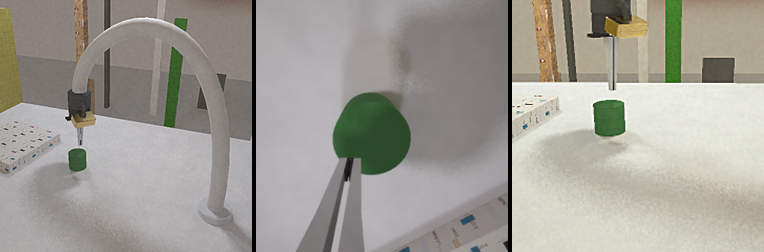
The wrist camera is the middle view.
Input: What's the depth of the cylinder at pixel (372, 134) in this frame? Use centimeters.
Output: About 13.6 cm
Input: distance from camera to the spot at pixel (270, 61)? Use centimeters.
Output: About 16.3 cm
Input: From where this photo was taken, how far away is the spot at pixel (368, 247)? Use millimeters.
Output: About 240 mm
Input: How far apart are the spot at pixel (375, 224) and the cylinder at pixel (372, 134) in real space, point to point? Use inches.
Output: About 6.0 in
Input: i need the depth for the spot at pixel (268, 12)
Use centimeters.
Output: About 15.2 cm
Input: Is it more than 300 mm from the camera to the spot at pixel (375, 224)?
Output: No
